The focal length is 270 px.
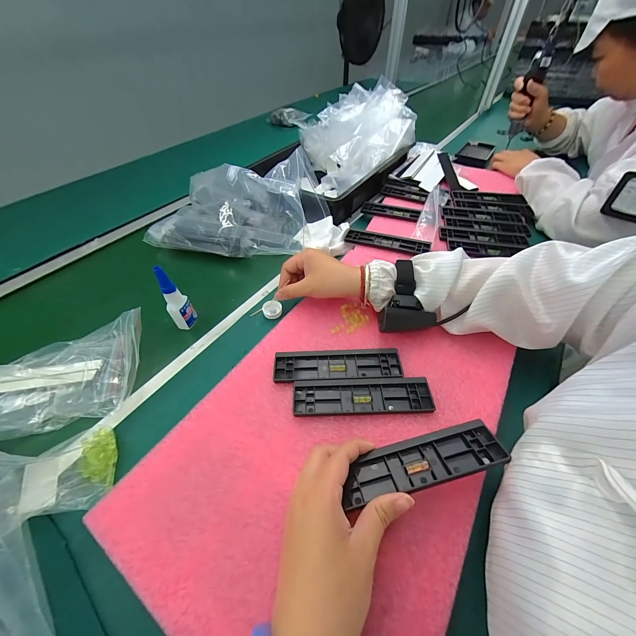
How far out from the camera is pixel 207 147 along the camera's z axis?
39.66 inches

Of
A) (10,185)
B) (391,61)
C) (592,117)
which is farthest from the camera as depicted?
(391,61)

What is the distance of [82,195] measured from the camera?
2.788 feet

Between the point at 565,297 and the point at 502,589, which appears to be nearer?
the point at 502,589

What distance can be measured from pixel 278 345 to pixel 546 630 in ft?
1.050

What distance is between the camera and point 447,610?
0.206m

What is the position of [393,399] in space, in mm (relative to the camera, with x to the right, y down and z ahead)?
(89, 95, 318)

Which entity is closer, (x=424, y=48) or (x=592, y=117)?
(x=592, y=117)

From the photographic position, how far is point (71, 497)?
266mm

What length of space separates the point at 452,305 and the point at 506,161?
0.625 m

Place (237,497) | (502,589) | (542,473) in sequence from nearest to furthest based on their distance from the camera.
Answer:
(502,589), (542,473), (237,497)

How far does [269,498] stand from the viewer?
0.261 m

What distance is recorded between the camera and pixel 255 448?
29.0cm

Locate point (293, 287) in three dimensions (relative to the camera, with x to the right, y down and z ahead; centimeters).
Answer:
(-3.6, -4.5, 40.0)

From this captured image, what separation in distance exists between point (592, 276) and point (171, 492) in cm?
44.8

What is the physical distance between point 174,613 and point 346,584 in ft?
0.476

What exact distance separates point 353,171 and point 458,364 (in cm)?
59.4

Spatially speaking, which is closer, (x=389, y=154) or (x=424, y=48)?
(x=389, y=154)

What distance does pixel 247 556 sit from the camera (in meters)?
0.234

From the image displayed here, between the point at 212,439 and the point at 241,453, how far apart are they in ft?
0.122

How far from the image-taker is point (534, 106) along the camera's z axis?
0.726m

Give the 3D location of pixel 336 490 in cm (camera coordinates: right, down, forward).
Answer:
(1.4, 13.2, 20.9)

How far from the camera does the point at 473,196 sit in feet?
2.099
